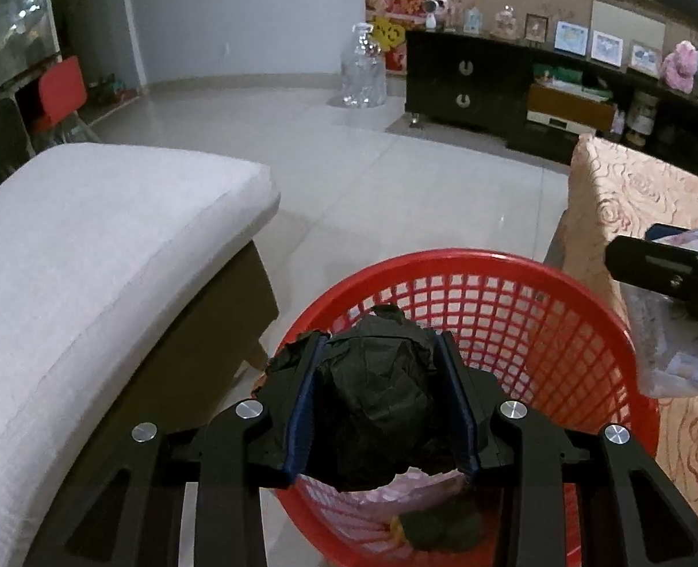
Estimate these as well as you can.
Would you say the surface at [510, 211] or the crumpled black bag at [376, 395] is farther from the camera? surface at [510, 211]
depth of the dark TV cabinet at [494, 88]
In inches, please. 44.0
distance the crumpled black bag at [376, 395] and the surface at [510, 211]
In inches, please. 41.2
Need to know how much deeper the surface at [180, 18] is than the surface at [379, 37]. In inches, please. 16.9
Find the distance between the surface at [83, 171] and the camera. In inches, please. 18.3
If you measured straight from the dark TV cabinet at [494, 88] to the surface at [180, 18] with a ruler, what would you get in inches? 96.6
